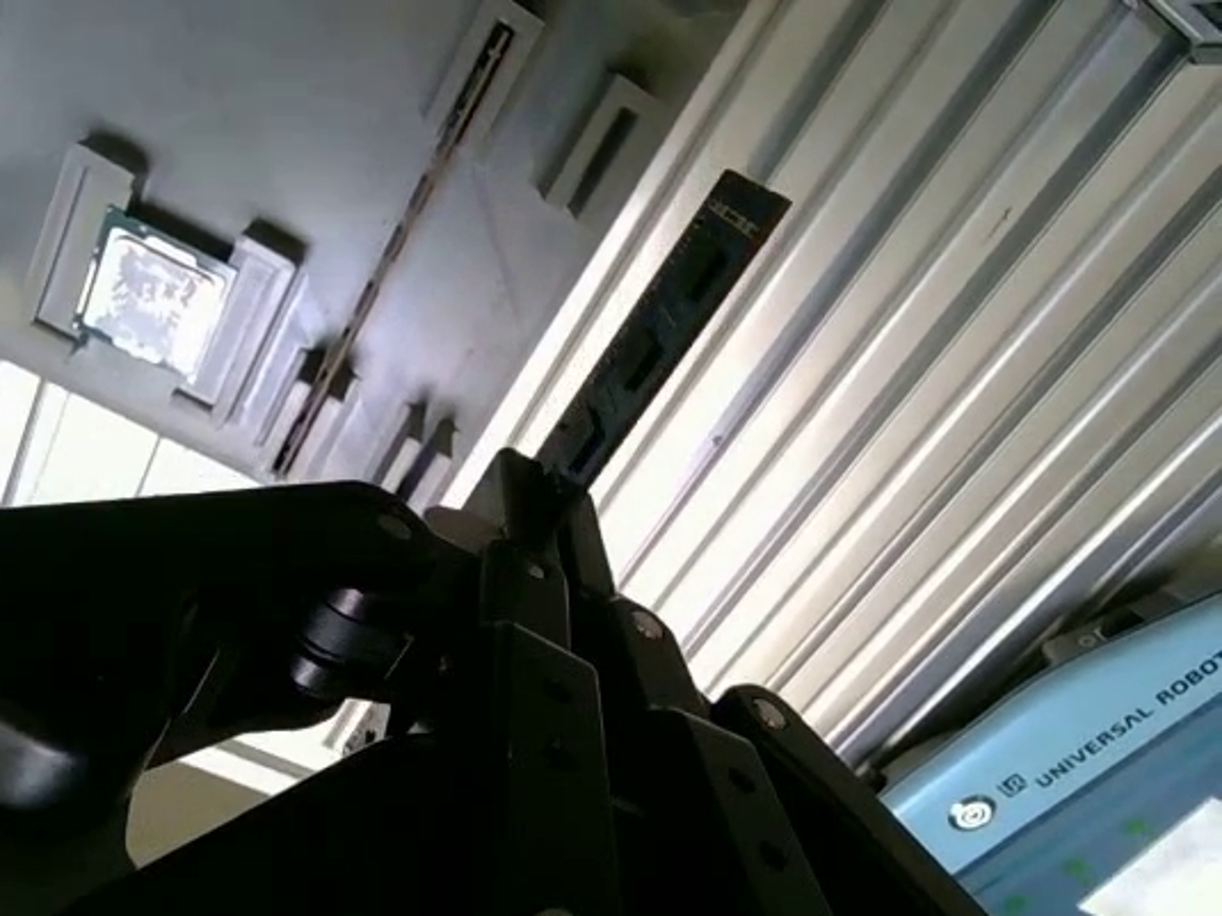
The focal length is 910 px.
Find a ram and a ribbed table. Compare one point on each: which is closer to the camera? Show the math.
Ram: pixel (672, 309), depth ≈ 13.6 cm
Ribbed table: pixel (949, 343), depth ≈ 28.0 cm
Depths: 13.6 < 28.0
Answer: ram
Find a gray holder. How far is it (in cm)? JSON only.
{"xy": [266, 293], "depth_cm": 25.7}
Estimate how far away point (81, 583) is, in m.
0.080
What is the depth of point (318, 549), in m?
0.099
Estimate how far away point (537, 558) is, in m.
0.123
